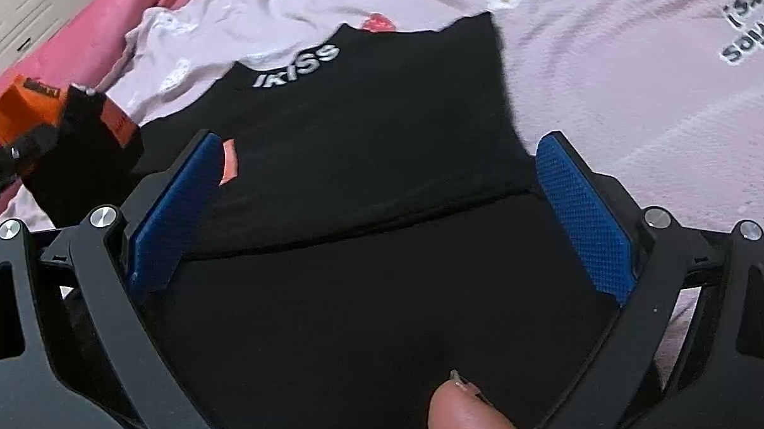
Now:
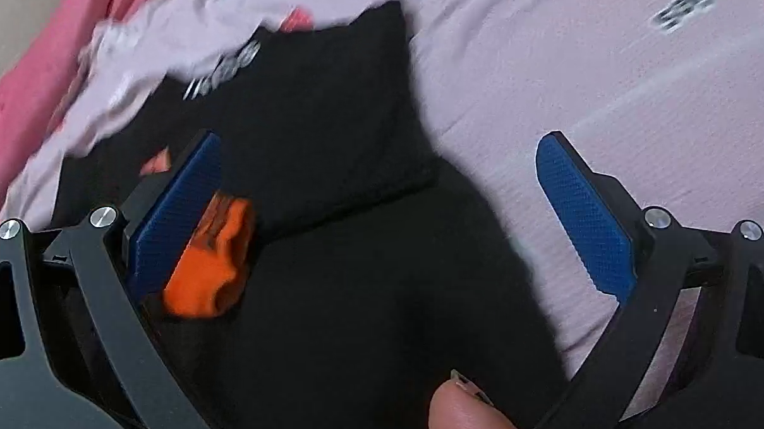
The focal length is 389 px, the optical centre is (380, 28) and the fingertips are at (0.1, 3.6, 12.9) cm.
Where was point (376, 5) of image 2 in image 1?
[468, 16]
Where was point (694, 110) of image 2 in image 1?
[752, 132]
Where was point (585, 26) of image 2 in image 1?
[662, 54]
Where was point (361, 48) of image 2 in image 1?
[452, 57]
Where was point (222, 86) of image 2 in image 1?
[301, 78]
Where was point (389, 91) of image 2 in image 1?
[476, 103]
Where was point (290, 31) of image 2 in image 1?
[374, 32]
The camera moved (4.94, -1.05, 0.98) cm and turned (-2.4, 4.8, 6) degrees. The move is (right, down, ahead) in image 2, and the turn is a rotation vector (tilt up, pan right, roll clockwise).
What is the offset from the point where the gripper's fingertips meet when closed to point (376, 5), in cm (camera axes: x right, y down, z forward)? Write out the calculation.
Match in image 1: (468, 16)
Lens distortion: small
Without the rotation = (468, 16) rotated by (2.4, -4.8, -6) degrees = (432, -7)
Disparity in x = 432 − 376 = 56 px
Pixels from centre = 432 − 380 = 52 px
Depth = (focal length × move right − pixels from centre × move ahead) / disparity = (389 × 4.94 − 52 × 0.98) / 56 = (1921.66 − 50.96) / 56 = 1870.7 / 56 = 33.4 cm
Right of the camera = (x − centre x) × depth / focal length = (376 − 380) × 33.4 / 389 = -0.3 cm
Down from the camera = (y − centre y) × depth / focal length = (5 − 28) × 33.4 / 389 = -2.0 cm
From the fingertips = (right, down, depth) − fingertips = (-0.3, -2.0, 33.4) − (0.1, 3.6, 12.9) = (-0.4, -5.6, 20.5) cm
If I closed now, would that point be between the fingertips? no
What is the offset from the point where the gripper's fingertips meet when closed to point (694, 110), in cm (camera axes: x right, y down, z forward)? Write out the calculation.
Match in image 1: (752, 132)
Lens distortion: too large to triangulate
Depth by eye ≈ 15.1 cm
Right of the camera ≈ 16.5 cm
Down from the camera ≈ 4.3 cm
From the fingertips = (right, down, depth) − fingertips = (16.5, 4.3, 15.1) − (0.1, 3.6, 12.9) = (16.4, 0.7, 2.2) cm
If I closed now, would that point be between the fingertips? no
